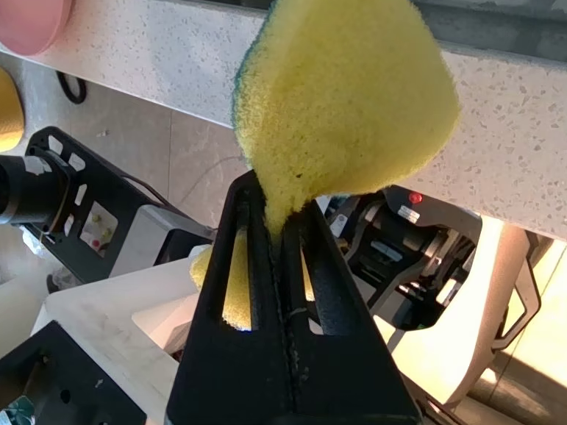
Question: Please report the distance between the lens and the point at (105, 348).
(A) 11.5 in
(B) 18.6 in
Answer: (A) 11.5 in

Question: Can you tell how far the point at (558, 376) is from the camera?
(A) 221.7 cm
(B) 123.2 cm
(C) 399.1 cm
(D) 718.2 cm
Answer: (B) 123.2 cm

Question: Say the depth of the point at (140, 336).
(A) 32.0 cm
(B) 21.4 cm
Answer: (A) 32.0 cm

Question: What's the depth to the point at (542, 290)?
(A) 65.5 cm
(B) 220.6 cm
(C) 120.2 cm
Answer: (C) 120.2 cm

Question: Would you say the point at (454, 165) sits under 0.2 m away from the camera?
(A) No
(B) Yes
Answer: (A) No

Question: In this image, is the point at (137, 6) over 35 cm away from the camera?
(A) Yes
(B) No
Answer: (A) Yes

